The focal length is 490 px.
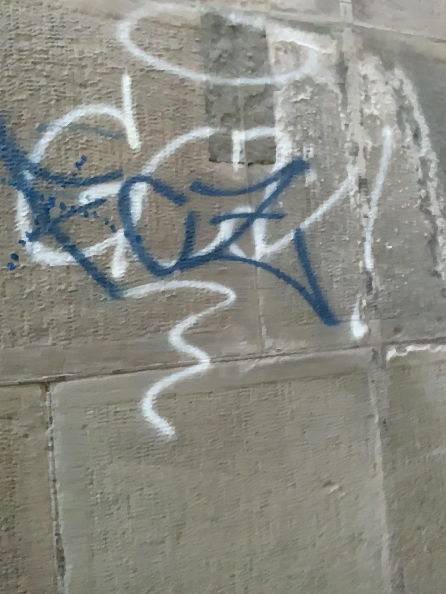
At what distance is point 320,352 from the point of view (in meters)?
1.27

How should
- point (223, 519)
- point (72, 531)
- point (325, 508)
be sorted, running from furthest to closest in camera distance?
point (325, 508) > point (223, 519) > point (72, 531)

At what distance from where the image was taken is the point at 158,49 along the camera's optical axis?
47.0 inches

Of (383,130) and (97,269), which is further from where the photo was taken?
(383,130)

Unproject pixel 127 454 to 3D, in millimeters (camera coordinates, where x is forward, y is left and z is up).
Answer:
(1094, 209, -365)

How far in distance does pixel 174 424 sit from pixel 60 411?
0.83 ft

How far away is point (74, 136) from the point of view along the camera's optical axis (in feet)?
3.65

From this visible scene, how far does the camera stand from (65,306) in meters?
1.08

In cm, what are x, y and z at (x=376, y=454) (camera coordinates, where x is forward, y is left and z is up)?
(131, -41, -44)

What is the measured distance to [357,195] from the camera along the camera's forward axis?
4.45 feet

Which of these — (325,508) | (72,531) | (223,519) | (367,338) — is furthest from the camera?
(367,338)

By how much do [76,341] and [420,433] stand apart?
0.94 meters

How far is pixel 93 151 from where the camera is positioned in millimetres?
1122

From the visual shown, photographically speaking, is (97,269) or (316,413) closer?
(97,269)

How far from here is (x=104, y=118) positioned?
1.14 metres

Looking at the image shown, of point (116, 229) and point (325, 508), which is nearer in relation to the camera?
point (116, 229)

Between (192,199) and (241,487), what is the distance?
70cm

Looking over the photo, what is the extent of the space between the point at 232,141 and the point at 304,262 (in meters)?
0.36

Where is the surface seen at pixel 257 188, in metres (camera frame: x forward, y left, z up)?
(1.25, -0.09, 0.26)

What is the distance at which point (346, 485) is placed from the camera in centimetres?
127

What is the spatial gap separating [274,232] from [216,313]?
0.26 meters

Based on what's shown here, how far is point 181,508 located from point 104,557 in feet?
0.62

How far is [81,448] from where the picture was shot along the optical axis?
106 centimetres
